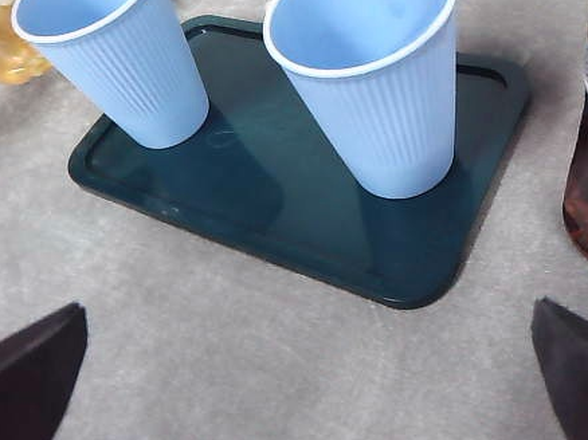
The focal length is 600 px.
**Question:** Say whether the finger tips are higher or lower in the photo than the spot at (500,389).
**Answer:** In the photo, the finger tips appear higher than the spot at (500,389).

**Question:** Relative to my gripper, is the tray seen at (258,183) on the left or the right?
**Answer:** To bring the tool in line with the tray seen at (258,183), nudge it left.

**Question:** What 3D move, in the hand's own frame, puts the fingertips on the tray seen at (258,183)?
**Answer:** In the gripper frame, the offset from the fingertips to the tray seen at (258,183) is 2.9 cm to the left, 5.8 cm down and 21.8 cm forward.

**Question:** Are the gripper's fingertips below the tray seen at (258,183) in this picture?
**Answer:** Yes.

